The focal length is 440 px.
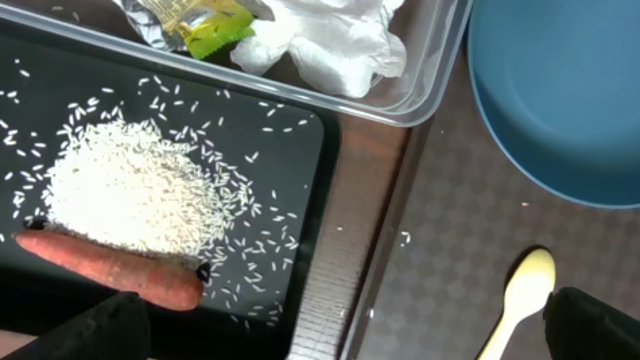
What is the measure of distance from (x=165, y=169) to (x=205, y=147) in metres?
0.032

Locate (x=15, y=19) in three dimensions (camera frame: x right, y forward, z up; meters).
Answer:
(-0.142, 0.207, 0.075)

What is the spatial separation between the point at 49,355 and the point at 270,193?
244mm

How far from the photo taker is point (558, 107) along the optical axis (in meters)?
0.301

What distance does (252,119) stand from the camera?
305 millimetres

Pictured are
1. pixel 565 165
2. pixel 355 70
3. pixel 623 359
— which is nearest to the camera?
pixel 623 359

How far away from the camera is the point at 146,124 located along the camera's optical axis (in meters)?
0.304

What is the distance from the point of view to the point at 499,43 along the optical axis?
11.44 inches

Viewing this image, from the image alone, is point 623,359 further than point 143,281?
No

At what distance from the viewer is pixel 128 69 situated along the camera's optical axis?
0.981 ft

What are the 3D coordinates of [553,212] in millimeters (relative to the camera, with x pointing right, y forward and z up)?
(172, 314, -24)

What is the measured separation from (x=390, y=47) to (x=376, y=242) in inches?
5.54

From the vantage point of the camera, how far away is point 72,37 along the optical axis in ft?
0.693

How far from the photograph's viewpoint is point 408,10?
0.291m

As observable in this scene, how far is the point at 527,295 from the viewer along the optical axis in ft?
1.041

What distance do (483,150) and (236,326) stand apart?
21.9 cm

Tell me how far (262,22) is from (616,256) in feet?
1.003

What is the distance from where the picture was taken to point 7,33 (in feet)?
0.966

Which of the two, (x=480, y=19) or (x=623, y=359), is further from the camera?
(x=480, y=19)

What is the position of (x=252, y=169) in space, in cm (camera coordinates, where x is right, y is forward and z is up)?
(-4.7, 31.0, 0.8)

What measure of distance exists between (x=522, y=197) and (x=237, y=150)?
0.207 meters

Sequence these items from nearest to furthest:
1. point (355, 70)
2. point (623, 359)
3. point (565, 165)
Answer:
point (623, 359) → point (355, 70) → point (565, 165)
